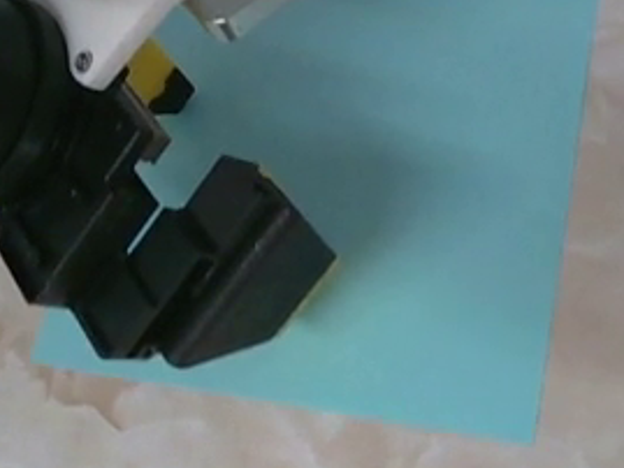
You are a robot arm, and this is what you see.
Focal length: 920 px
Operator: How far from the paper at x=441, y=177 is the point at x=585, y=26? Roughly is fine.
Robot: 77 millimetres.
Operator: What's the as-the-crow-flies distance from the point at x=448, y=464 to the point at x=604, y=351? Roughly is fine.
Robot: 58 millimetres.
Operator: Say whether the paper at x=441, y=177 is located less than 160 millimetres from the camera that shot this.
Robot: No.
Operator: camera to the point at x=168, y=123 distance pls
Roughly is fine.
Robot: 376 millimetres.
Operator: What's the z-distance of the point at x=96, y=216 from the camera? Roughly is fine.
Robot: 250 millimetres.
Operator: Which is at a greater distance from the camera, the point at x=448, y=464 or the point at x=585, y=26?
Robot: The point at x=585, y=26.
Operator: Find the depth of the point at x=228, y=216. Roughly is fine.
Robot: 255 millimetres.
